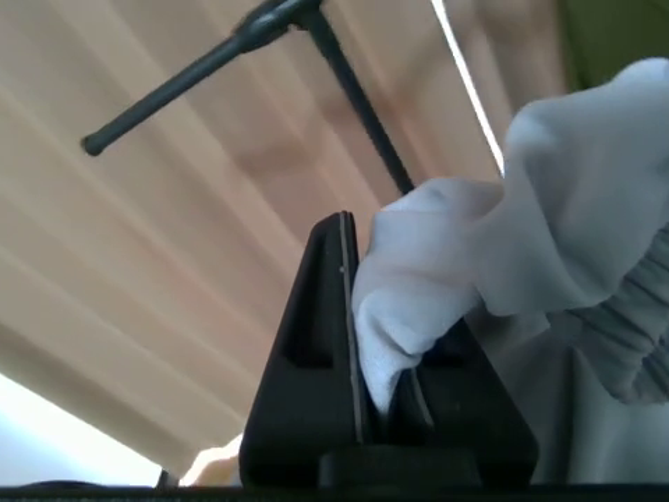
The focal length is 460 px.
Pixel <84, 55> lies at roughly 66.2 centimetres from the camera.
Judging by eye, pixel <0, 439> is 116.0 centimetres from the camera.
Pixel <195, 25> appears at a camera distance of 62.5 centimetres.
The camera sees pixel <0, 322> at a depth of 110.9 centimetres.
The estimated depth of pixel <87, 23> from the camera is 62.3 centimetres.
